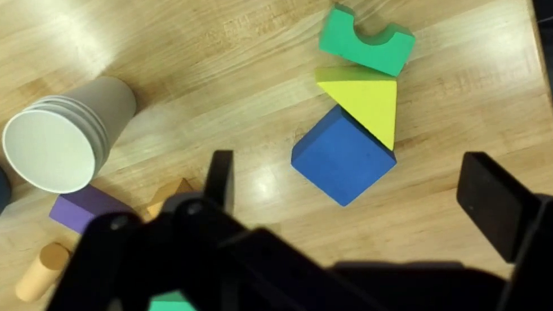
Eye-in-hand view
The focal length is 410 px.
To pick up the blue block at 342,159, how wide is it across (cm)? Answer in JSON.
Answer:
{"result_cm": 8.2}
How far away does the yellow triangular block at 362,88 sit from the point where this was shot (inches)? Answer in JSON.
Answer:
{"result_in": 14.7}
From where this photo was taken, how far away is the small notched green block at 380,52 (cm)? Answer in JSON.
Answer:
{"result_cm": 35.8}
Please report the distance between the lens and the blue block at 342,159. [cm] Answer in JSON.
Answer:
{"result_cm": 40.6}
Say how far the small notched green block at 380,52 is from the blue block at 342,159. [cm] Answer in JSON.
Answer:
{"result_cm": 11.1}
